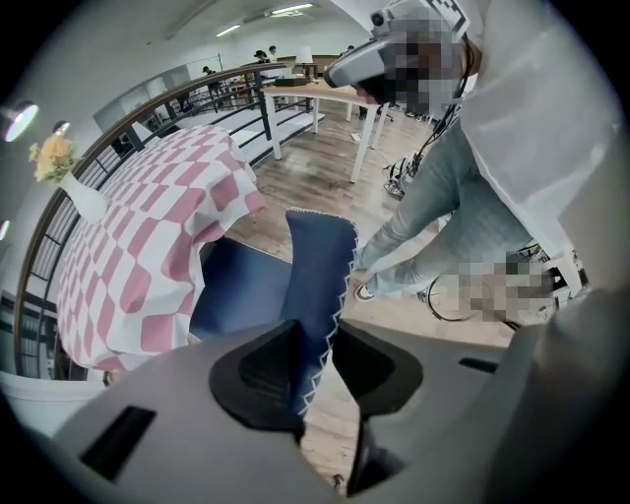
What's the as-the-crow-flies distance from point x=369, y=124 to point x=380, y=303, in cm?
125.6 centimeters

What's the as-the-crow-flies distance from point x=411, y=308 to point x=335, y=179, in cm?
127.7 centimeters

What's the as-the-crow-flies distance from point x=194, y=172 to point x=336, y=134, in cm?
230.4 centimeters

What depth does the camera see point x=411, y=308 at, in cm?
85.3 centimeters

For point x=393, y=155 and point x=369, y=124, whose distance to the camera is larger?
point x=393, y=155

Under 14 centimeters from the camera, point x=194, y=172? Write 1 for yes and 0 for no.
0

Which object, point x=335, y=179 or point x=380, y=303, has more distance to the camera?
point x=335, y=179

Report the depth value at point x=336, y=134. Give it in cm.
186.5 centimeters

